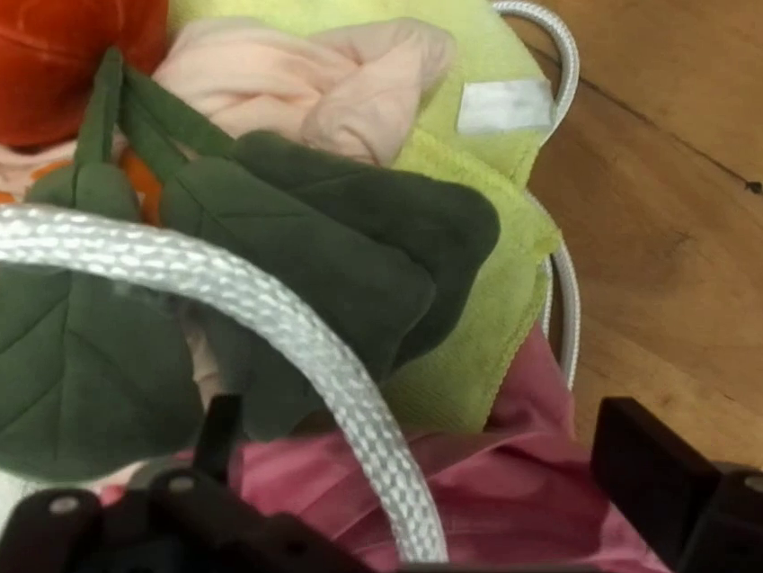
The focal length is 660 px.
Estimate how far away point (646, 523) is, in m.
0.136
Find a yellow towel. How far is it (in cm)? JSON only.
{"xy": [443, 388], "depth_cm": 21.3}
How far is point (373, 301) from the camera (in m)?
0.160
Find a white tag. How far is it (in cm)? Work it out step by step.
Position in the image: (503, 104)
Opposite edges: (459, 109), (553, 103)
Span in the image = √((553 - 459)² + (109 - 103)²) = 94 px
Actual span ≈ 3.3 cm
Distance = focal length × actual span / span in the image = 660 × 3.3 / 94 = 23.2 cm
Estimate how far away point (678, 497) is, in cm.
12.5
